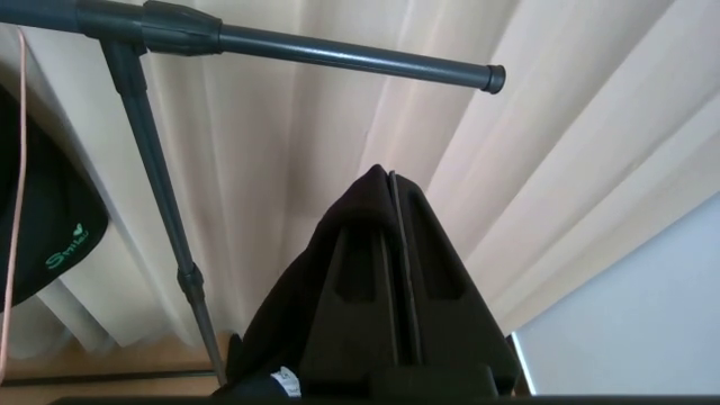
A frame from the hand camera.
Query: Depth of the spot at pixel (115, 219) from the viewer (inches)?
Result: 28.1 inches
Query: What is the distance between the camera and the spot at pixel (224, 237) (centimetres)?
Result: 76.6 centimetres
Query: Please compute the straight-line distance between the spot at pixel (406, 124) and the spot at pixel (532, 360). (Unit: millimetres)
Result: 1094 millimetres
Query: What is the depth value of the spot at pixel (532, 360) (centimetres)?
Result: 127.9 centimetres
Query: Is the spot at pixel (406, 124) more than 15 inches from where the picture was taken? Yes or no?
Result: Yes
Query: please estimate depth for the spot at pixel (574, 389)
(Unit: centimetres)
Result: 110.3 centimetres
